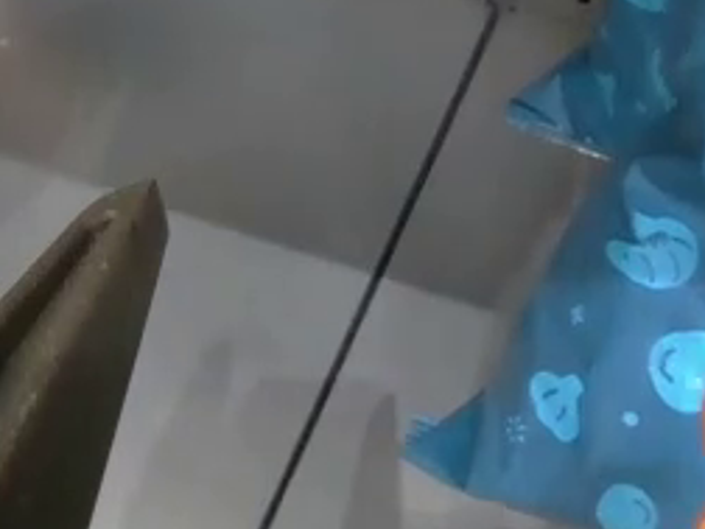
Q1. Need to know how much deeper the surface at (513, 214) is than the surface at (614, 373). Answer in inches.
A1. Just about 4.7 inches.

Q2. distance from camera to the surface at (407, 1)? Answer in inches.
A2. Around 15.7 inches.

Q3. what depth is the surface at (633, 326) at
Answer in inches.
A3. Close to 8.2 inches.

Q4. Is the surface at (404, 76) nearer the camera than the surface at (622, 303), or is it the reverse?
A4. The surface at (622, 303) is closer to the camera.

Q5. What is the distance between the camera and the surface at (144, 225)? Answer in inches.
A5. 4.6 inches from the camera.

